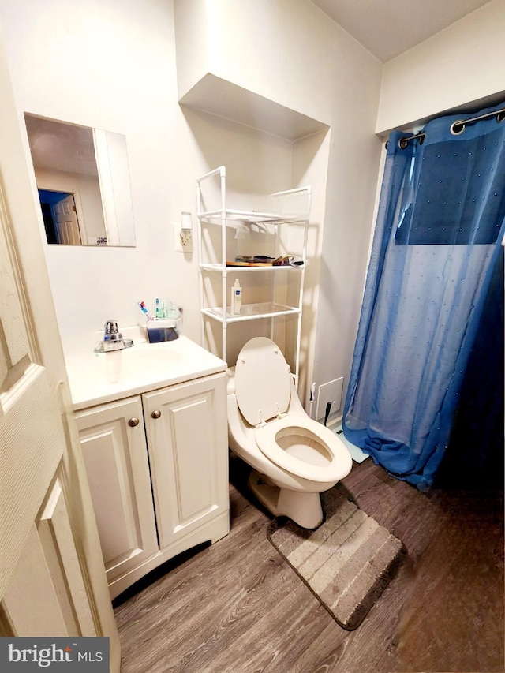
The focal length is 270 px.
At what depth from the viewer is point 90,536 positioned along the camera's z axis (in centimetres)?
73

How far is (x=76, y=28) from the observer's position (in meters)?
0.99

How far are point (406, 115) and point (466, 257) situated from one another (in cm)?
83

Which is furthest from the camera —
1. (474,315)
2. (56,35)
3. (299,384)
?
(299,384)

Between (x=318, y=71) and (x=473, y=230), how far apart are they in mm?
1068

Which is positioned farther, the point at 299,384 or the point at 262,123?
the point at 299,384

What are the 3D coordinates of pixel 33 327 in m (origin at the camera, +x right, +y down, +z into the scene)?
(-0.42, -0.02, 0.52)

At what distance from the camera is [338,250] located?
5.52 ft

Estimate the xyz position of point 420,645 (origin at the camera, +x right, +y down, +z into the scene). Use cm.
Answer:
(59, 109, 97)

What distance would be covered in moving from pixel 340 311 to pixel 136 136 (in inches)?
56.7

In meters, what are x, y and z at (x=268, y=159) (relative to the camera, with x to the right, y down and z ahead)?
(0.09, -1.01, 1.56)

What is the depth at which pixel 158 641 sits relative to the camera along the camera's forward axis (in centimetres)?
98

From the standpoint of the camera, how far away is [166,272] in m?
1.38

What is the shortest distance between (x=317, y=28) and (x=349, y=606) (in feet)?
8.06

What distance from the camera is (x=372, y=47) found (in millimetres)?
1428

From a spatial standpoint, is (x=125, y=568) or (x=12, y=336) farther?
(x=125, y=568)

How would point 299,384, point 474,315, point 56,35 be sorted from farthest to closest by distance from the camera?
point 299,384 → point 474,315 → point 56,35

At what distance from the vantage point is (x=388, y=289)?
1720mm

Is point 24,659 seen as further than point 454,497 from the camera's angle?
No

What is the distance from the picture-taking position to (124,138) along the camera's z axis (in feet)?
3.78

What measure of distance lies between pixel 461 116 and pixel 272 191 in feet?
3.15

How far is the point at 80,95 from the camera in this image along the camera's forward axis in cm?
104

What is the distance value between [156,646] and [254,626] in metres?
0.35
